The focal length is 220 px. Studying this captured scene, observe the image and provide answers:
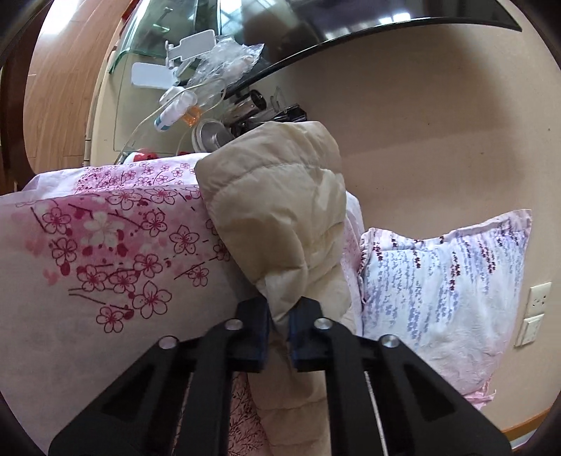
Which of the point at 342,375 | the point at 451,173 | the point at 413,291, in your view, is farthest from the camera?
the point at 451,173

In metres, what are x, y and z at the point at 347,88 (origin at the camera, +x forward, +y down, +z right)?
(0.421, -0.340, 0.166)

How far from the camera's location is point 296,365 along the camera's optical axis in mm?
68

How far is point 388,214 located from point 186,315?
1.427 feet

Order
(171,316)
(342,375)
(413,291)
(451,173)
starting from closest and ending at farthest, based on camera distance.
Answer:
1. (342,375)
2. (171,316)
3. (413,291)
4. (451,173)

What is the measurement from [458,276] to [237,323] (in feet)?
1.249

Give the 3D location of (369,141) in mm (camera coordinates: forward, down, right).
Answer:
(426, -198, 205)

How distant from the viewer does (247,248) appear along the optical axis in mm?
98

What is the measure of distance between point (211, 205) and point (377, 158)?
0.436m

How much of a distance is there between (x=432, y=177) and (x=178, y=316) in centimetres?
48.6

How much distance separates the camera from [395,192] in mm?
407

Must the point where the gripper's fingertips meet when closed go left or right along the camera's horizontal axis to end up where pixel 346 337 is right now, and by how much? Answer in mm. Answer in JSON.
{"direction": "right", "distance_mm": 25}

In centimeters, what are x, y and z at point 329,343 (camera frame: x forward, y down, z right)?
(7.0, 4.2, 1.9)

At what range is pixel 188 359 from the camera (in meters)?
0.065

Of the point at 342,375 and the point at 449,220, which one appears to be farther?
the point at 449,220

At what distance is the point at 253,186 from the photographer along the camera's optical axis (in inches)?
3.65

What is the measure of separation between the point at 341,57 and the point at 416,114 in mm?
235

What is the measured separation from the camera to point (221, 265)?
108 millimetres

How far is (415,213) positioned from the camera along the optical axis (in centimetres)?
38.5

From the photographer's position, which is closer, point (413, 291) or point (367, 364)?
point (367, 364)

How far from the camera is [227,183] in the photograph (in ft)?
0.306

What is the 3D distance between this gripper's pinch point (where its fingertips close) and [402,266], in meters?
0.265

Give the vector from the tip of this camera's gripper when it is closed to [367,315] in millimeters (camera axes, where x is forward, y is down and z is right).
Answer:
(191, 111, 151)

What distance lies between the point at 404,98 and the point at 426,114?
0.203 feet

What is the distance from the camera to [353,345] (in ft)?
0.214

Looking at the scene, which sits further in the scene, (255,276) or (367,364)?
(255,276)

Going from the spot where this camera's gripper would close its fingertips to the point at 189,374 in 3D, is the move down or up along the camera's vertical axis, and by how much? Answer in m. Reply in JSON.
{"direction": "down", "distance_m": 0.022}
